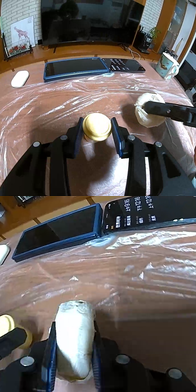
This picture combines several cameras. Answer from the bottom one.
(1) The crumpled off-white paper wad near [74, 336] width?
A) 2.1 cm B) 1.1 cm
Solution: A) 2.1 cm
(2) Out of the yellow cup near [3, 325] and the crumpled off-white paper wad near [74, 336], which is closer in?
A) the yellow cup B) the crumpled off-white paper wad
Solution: B) the crumpled off-white paper wad
